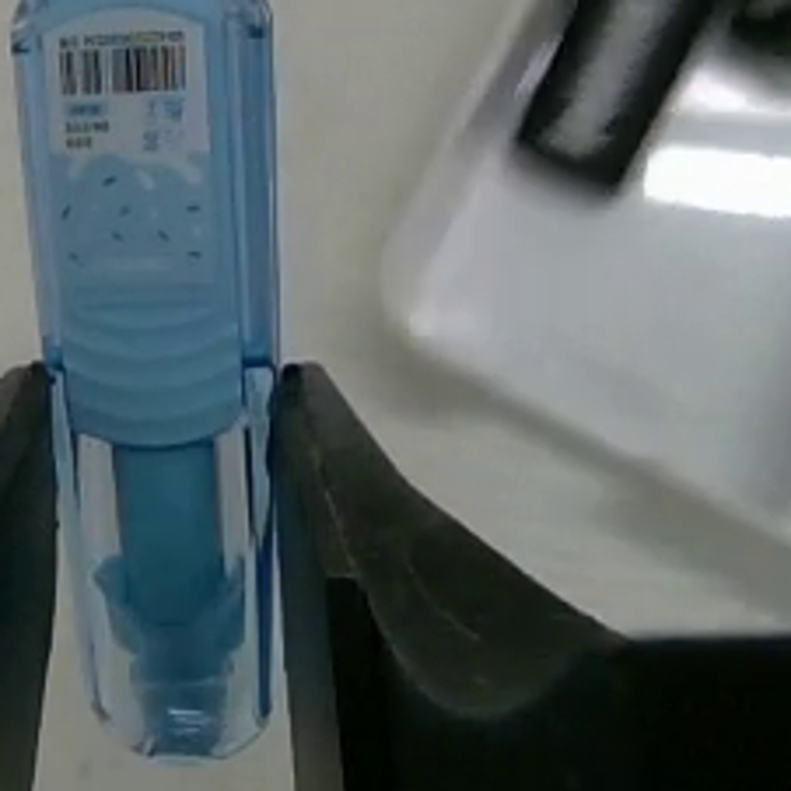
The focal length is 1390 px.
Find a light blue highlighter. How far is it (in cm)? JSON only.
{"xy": [148, 54], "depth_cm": 13.4}
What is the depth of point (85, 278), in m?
0.135
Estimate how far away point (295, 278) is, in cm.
27.6
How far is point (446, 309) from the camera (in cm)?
26.7
